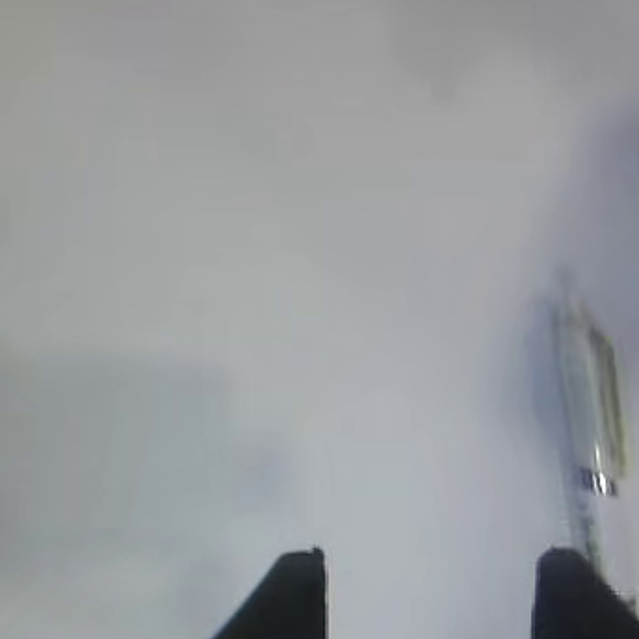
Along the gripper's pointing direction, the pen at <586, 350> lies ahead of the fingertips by 14.3 cm.
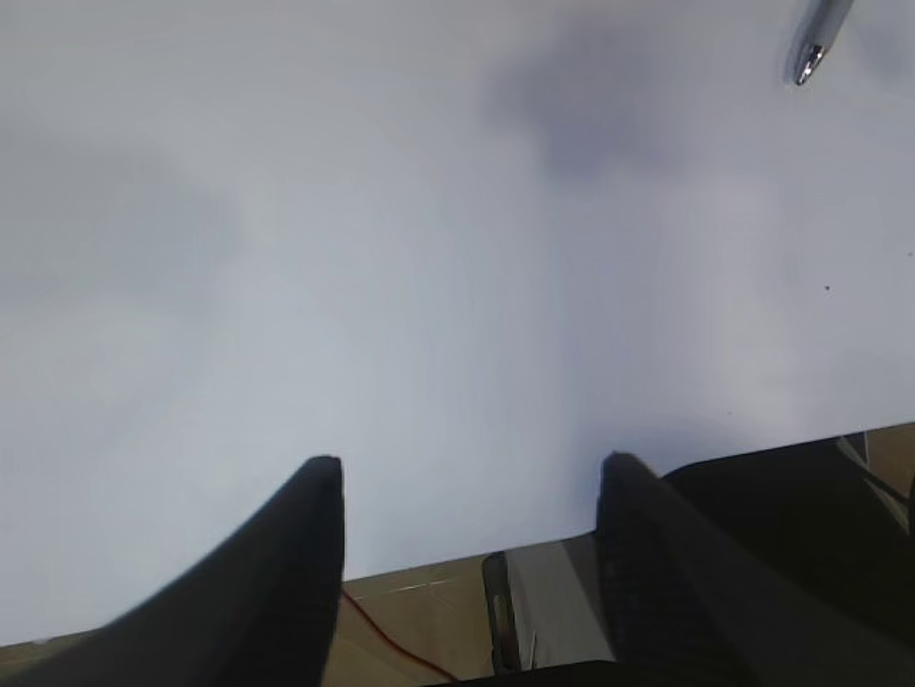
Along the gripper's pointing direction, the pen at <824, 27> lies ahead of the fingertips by 22.6 cm.
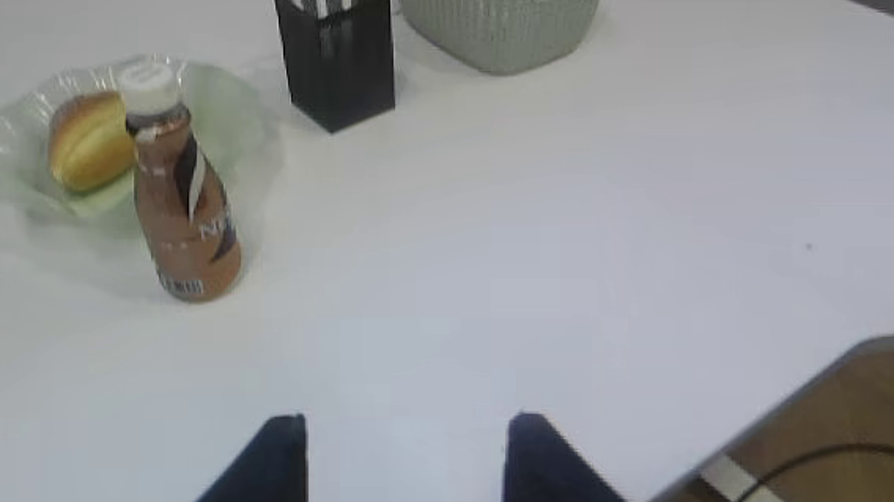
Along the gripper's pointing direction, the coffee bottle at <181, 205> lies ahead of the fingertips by 35.8 cm.
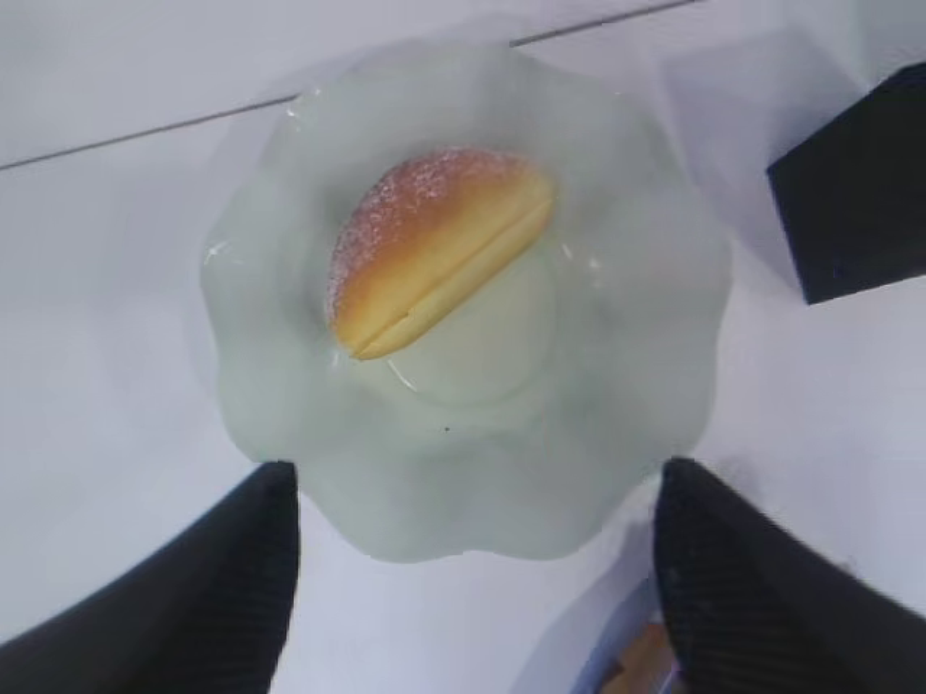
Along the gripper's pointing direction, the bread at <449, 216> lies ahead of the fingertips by 18.6 cm.
